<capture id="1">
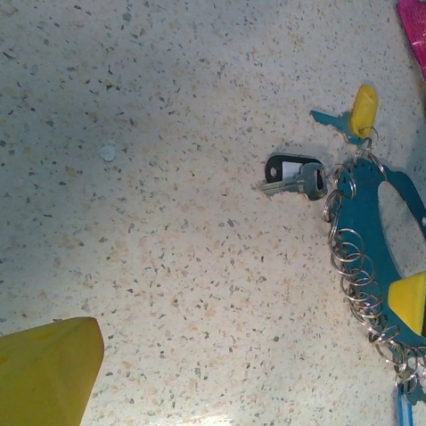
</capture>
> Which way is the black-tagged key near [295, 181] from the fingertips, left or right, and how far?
1.9 cm to the right
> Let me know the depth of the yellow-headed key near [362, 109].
Approximately 27.0 cm
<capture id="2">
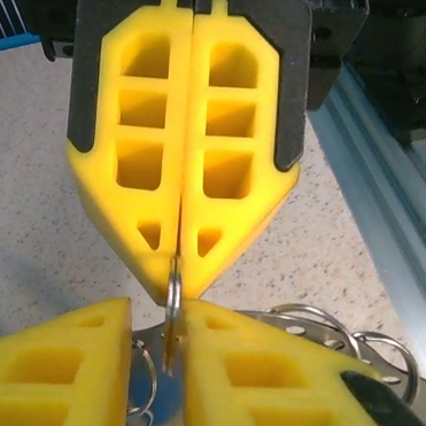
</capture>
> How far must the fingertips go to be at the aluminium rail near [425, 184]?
Approximately 29.2 cm
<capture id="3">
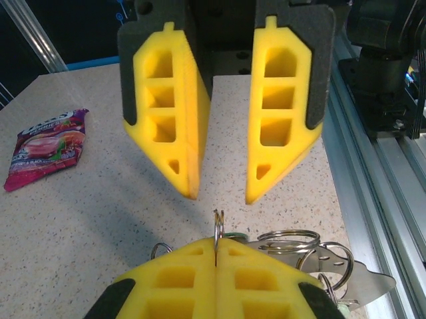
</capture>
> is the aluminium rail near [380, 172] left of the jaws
No
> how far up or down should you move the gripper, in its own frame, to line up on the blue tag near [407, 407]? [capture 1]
17.7 cm down
